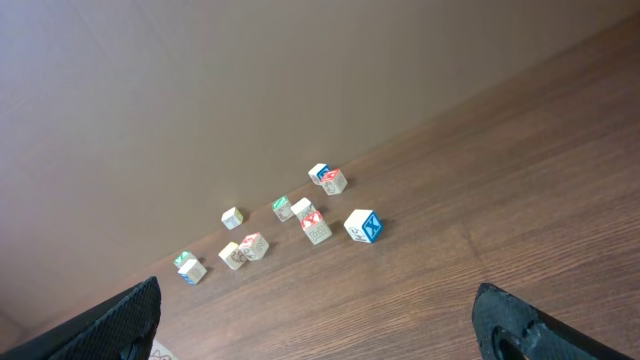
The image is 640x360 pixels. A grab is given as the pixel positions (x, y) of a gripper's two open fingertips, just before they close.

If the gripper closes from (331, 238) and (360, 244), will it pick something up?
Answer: No

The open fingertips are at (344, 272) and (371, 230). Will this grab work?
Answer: No

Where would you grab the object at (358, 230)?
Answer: [[347, 237], [385, 227]]

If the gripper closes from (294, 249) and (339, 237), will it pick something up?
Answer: No

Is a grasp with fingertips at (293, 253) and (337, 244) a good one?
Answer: No

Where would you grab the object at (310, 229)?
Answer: [[304, 241], [335, 222]]

